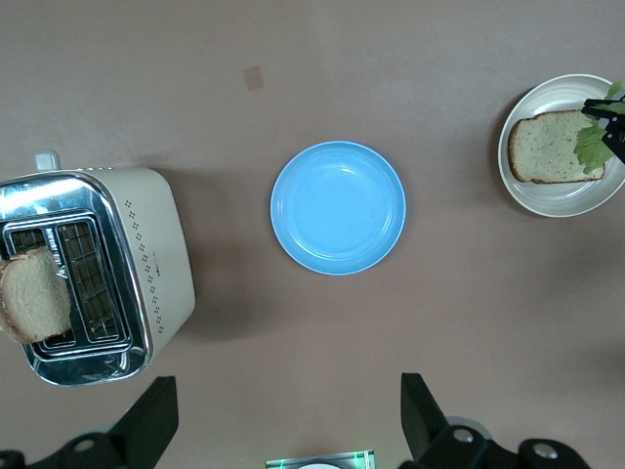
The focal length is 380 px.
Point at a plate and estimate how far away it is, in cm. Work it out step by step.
Position in the image: (337, 197)
Edge pixels: (270, 208), (405, 208)
Size in the image = 405 - 270 = 135 px
Physical size ≈ 20.0 cm
Distance = focal length * physical size / size in the image = 380 * 20.0 / 135 = 56.3 cm
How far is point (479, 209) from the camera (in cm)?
57.9
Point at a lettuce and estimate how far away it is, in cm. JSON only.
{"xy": [593, 153], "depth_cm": 46.1}
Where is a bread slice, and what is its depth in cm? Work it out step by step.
Position in the image: (541, 142)
Edge pixels: (552, 111), (557, 181)
Size in the image = sqrt((557 - 552)^2 + (181 - 111)^2) = 70 px
Physical size ≈ 10.0 cm
Distance = focal length * physical size / size in the image = 380 * 10.0 / 70 = 54.3 cm
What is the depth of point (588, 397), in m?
0.64
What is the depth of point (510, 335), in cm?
62.1
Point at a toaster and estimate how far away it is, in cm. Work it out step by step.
Position in the image: (107, 222)
Edge pixels: (73, 170), (124, 377)
Size in the image = sqrt((124 - 73)^2 + (377 - 170)^2) = 213 px
Physical size ≈ 24.3 cm
Distance = focal length * physical size / size in the image = 380 * 24.3 / 213 = 43.4 cm
